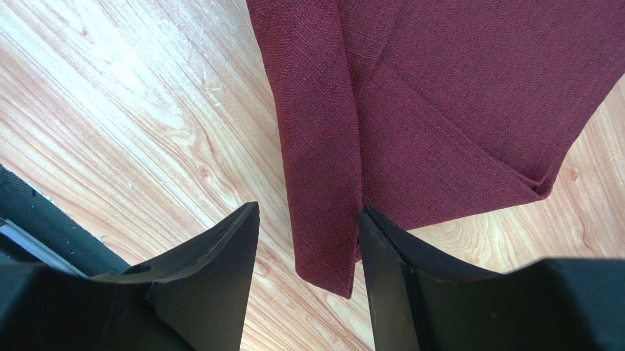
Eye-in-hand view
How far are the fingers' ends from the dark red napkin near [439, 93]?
10.7 centimeters
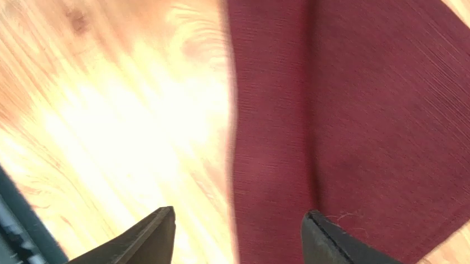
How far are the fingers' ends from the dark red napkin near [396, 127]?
10.4 centimeters
